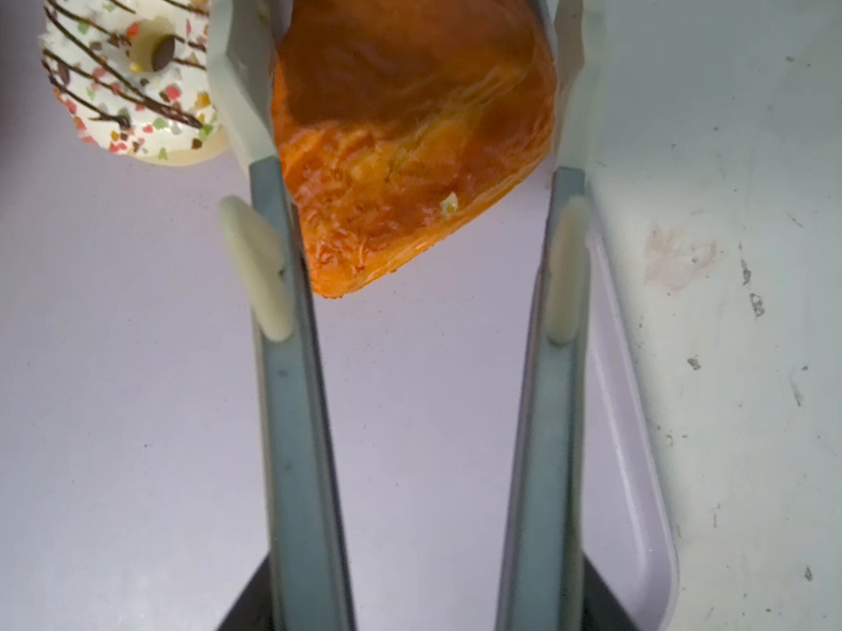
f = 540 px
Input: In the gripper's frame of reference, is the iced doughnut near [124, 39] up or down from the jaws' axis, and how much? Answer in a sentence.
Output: The vertical component of the iced doughnut near [124, 39]'s offset from the gripper axis, in the wrist image, is 7.0 cm up.
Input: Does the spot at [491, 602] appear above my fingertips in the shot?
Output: No.
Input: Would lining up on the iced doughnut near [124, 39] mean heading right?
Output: No
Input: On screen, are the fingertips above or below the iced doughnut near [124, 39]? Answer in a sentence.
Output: The fingertips appear below the iced doughnut near [124, 39] in the frame.
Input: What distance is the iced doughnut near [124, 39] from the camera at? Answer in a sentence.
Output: From the lens, the iced doughnut near [124, 39] is about 16.7 cm away.
